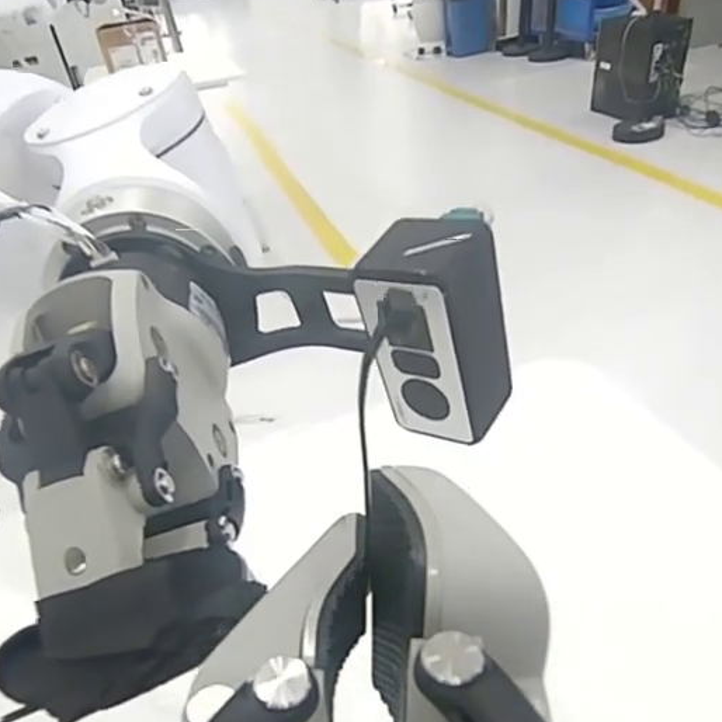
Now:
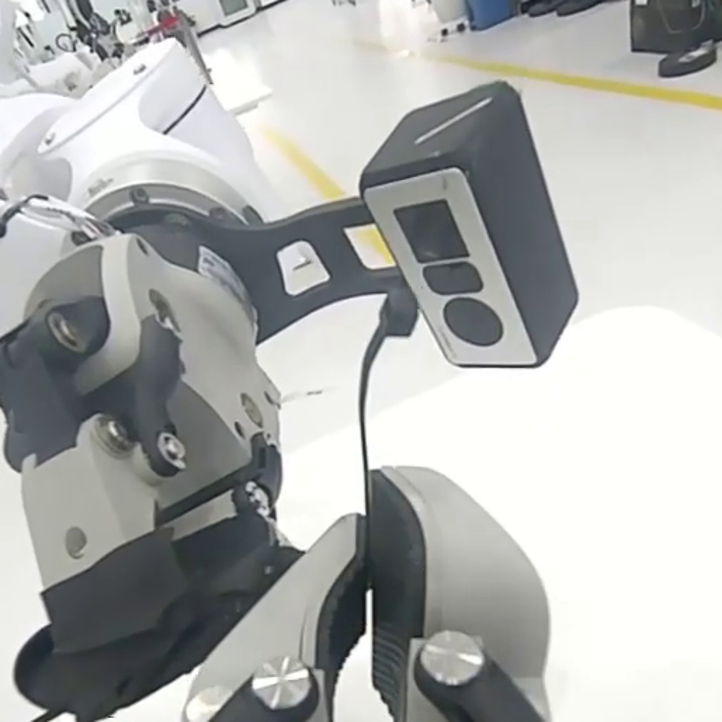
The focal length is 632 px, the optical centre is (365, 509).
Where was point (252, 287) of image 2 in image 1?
[228, 321]
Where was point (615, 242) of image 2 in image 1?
[555, 287]
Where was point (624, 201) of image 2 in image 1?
[567, 250]
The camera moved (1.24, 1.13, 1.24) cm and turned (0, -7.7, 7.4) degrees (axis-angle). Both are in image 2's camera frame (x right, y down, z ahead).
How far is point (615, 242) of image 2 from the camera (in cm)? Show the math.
Match in image 1: (555, 287)
Lens distortion: small
Corrected for the turn = (555, 287) rotated by (0, 7.7, -7.4) degrees = (619, 247)
Disparity in y = 247 - 242 = 5 px, too small to triangulate
Estimated depth ~ 207.0 cm
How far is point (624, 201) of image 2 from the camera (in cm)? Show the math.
Match in image 1: (567, 250)
Lens distortion: small
Corrected for the turn = (567, 250) rotated by (0, 7.7, -7.4) degrees = (627, 206)
Disparity in y = 206 - 201 = 5 px, too small to triangulate
Estimated depth ~ 225.2 cm
